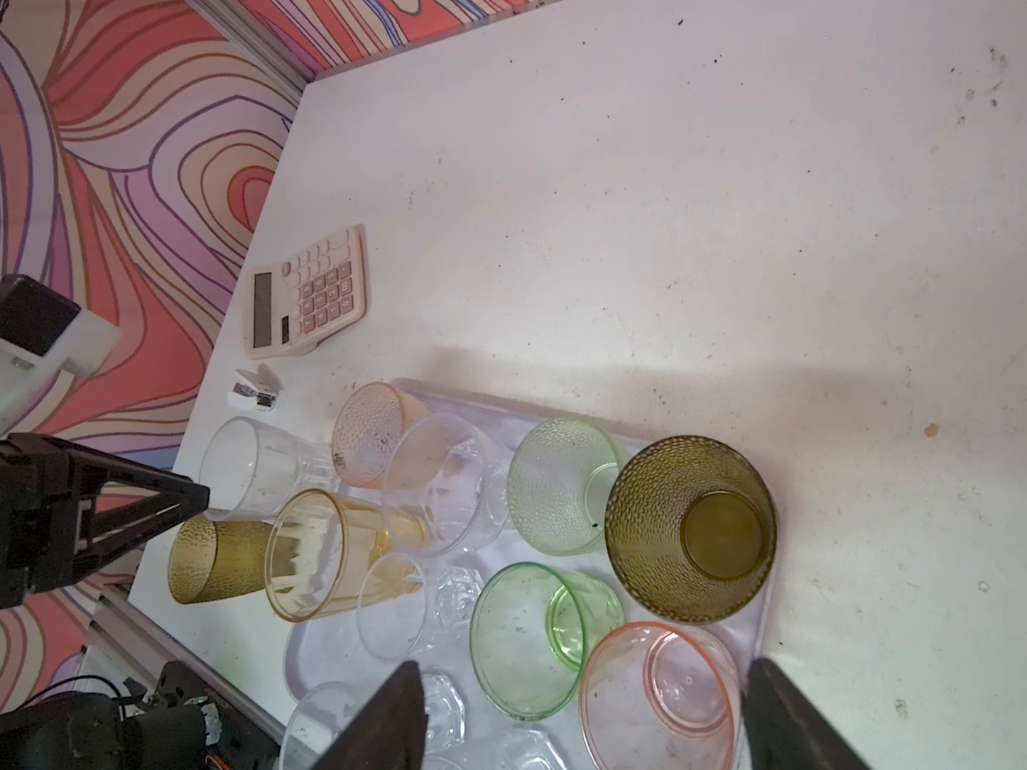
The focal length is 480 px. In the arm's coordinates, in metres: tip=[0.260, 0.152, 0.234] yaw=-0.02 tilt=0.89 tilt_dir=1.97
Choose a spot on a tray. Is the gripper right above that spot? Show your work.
Tray: at (327, 656)
Going straight down, the gripper lands at: (737, 618)
Offset right in the image ≈ -0.350 m
Offset up in the image ≈ -0.037 m
Image right, in the arm's axes = (cos(yaw), sin(yaw)) = (cos(-0.02), sin(-0.02)) = (1.000, -0.020)
Image up, in the arm's axes = (-sin(yaw), cos(yaw)) = (0.020, 1.000)
Move = offset right · image right + offset up · image up = -0.350 · (1.000, -0.020) + (-0.037) · (0.020, 1.000) = (-0.351, -0.030) m
Target = tip + move = (0.260, 0.152) + (-0.351, -0.030) = (-0.091, 0.122) m
Distance to move = √((-0.351)² + (-0.030)²) = 0.352 m
Lined up (within 0.02 m)? 0.352 ≥ 0.02, so no
